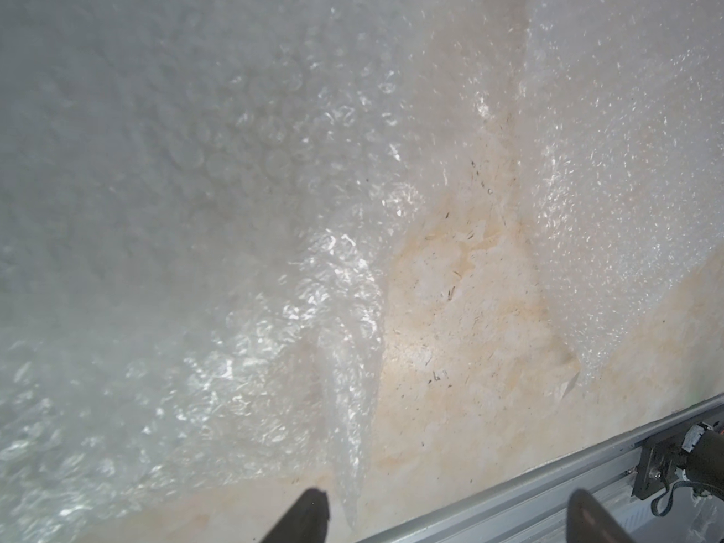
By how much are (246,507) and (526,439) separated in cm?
20.7

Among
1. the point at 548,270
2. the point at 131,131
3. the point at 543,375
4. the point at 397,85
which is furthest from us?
the point at 543,375

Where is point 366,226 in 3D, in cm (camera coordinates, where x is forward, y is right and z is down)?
(18.4, 0.4, -2.0)

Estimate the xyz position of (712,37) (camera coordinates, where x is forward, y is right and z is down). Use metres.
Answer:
(0.254, 0.280, -0.177)

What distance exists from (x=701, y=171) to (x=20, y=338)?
45.6 centimetres

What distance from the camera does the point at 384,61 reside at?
0.169m

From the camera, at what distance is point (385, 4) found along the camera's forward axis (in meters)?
0.165

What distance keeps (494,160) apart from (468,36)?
6.0 centimetres

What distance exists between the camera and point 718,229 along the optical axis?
13.01 inches

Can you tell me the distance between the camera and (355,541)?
0.232 m

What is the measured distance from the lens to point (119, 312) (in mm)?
157

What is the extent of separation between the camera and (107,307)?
155 millimetres

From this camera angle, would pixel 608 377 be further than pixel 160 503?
Yes

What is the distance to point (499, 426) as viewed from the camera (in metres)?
0.263

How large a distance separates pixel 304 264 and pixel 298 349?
0.131 ft

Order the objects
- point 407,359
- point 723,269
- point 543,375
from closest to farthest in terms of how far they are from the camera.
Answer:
point 407,359 → point 543,375 → point 723,269

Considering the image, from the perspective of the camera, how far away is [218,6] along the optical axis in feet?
0.481

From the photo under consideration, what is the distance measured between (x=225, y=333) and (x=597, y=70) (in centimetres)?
25.9

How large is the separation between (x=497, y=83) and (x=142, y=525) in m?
0.262

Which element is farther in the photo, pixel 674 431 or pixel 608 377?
pixel 674 431

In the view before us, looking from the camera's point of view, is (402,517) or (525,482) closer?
(402,517)

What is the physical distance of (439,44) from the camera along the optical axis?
0.178 m

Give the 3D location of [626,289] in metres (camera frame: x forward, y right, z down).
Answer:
(0.287, 0.230, 0.014)
